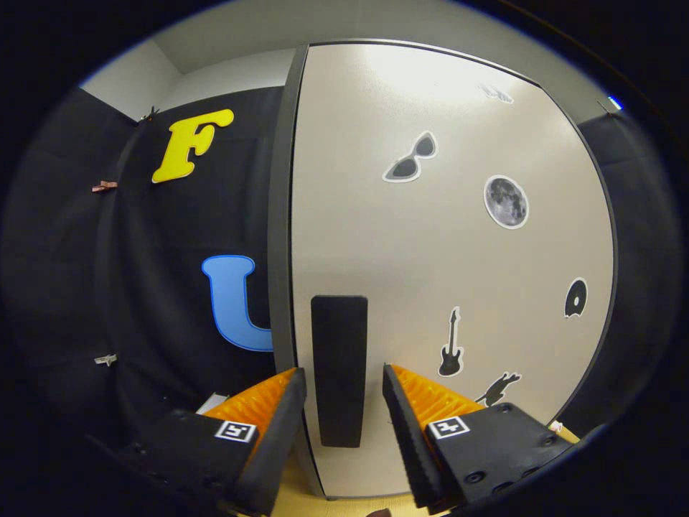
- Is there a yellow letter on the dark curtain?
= Yes, there is.
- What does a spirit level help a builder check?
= It helps check whether a surface is perfectly horizontal or vertical.
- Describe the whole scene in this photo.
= A gripper with orange pads is in front of a pale door with a dark edge, decorated with several stickers. To the left, large colourful letters hang against black cloth. The view is rounded, with black around the edges.
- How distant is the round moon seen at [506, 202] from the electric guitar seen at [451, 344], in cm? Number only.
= 13.1
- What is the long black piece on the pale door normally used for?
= It looks like a handle, which is normally used for pulling a door open.
